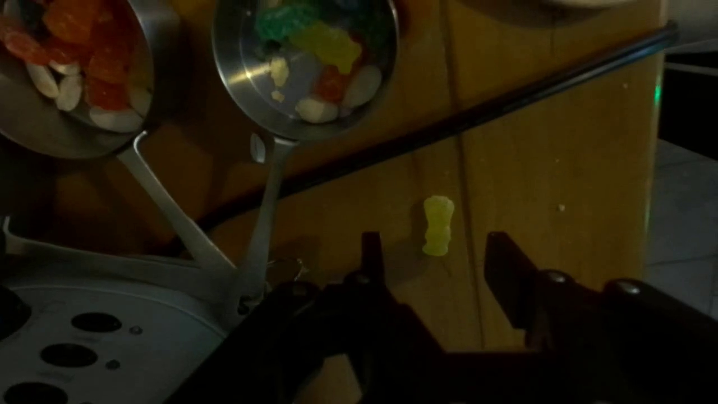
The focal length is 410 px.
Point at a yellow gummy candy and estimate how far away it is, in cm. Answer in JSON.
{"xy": [320, 40], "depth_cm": 14.4}
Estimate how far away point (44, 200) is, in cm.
17.7
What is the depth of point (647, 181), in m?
0.18
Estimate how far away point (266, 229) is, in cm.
15.0
